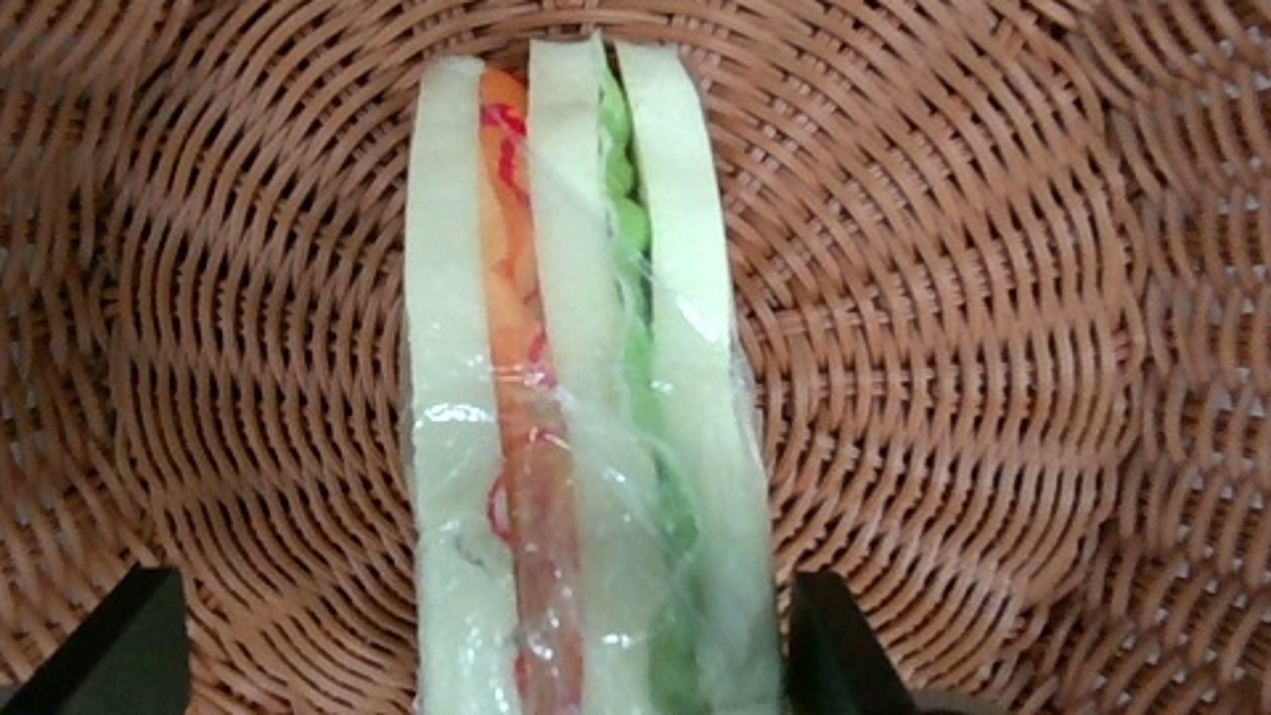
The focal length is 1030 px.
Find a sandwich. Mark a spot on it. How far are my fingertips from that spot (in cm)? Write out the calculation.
Where the fingertips would meet: pixel (495, 589), depth ≈ 16.3 cm
Sandwich: pixel (570, 488), depth ≈ 14.2 cm
Ahead = object depth − fingertip depth = 14.2 − 16.3 = -2.1 cm
Right of the fingertips ≈ 1.2 cm
Down from the fingertips ≈ -2.1 cm
Straight-line distance = √(ahead² + right² + down²) = √((-2.1)² + 1.2² + (-2.1)²) = 3.2 cm
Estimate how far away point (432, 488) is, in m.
0.144
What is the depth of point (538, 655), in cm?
13.7
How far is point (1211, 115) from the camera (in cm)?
17.7
